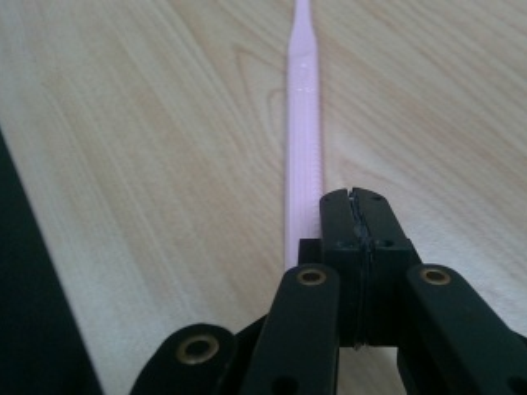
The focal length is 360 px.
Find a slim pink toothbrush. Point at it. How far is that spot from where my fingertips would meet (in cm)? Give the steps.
Where the fingertips would meet: pixel (347, 218), depth ≈ 11.2 cm
Slim pink toothbrush: pixel (302, 124), depth ≈ 13.4 cm
Forward = object depth - fingertip depth = 13.4 - 11.2 = 2.2 cm
Right of the fingertips ≈ -1.5 cm
Down from the fingertips ≈ -3.4 cm
Straight-line distance = √(forward² + right² + down²) = √(2.2² + (-1.5)² + (-3.4)²) = 4.3 cm
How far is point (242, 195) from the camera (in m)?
0.13
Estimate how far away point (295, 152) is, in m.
0.13
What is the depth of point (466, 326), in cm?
5.6
